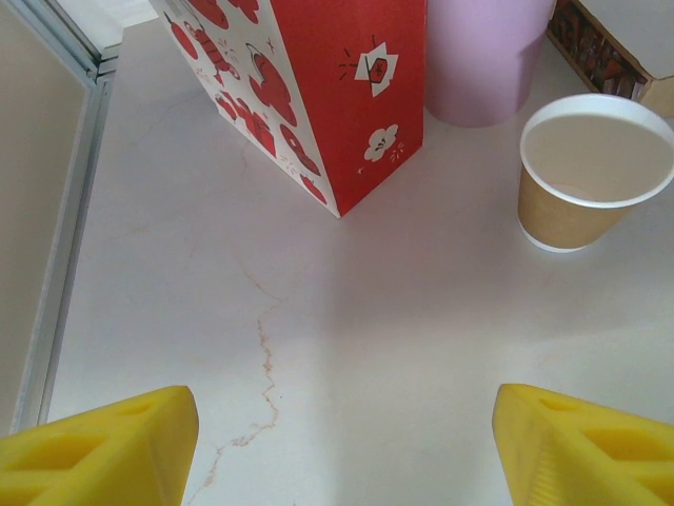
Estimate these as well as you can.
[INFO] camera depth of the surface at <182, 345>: 35.4 centimeters
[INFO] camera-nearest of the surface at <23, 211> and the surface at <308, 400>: The surface at <308, 400>
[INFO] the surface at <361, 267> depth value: 35.2 centimeters
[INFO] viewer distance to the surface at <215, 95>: 42.2 centimeters
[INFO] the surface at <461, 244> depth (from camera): 34.3 centimeters
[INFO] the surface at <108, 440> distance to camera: 6.9 centimeters
